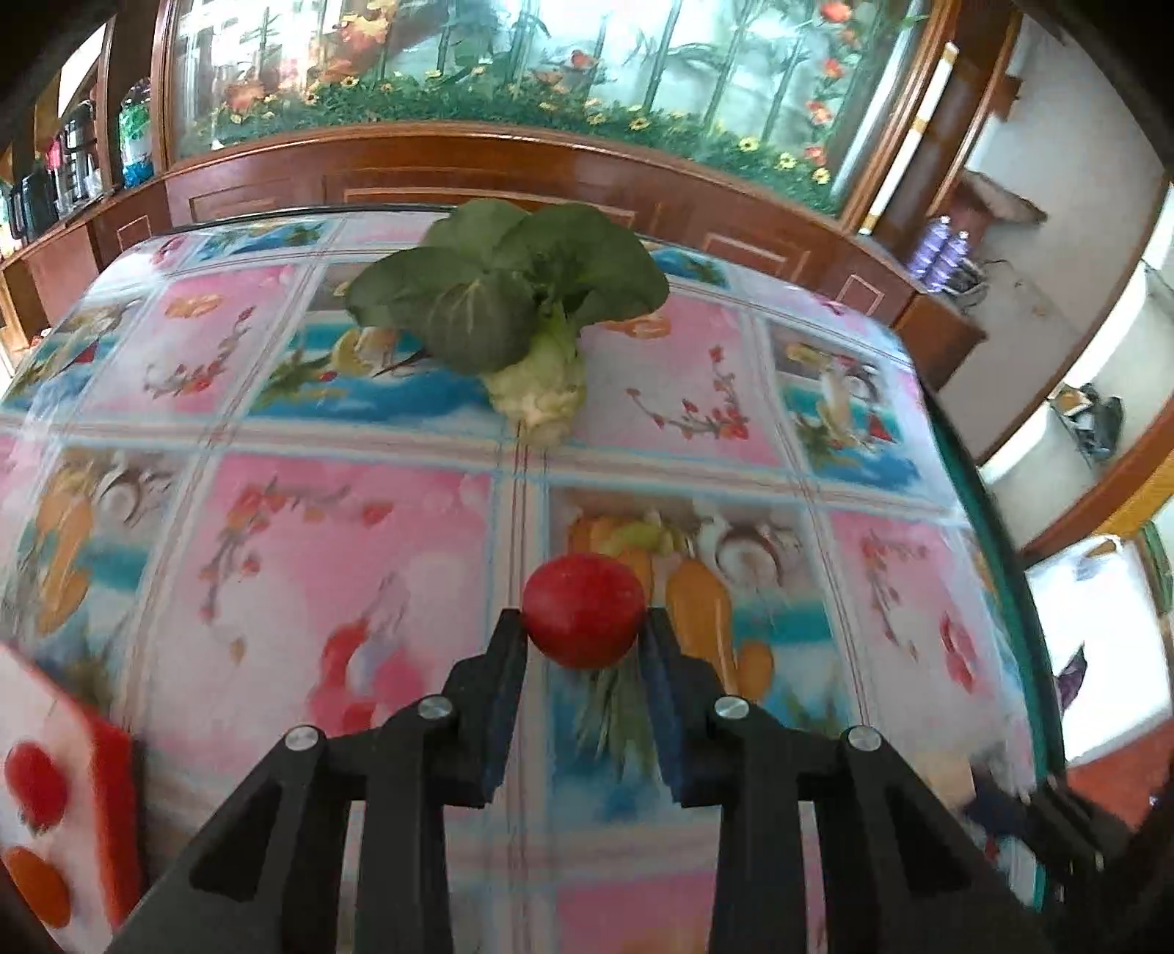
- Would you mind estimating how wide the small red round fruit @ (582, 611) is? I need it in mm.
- 32 mm
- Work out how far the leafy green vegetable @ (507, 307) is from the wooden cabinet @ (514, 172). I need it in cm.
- 88.3 cm
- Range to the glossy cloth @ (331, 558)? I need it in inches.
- 5.5 in
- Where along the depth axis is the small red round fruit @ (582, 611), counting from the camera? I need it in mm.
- 108 mm
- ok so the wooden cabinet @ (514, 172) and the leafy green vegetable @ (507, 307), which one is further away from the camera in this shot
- The wooden cabinet
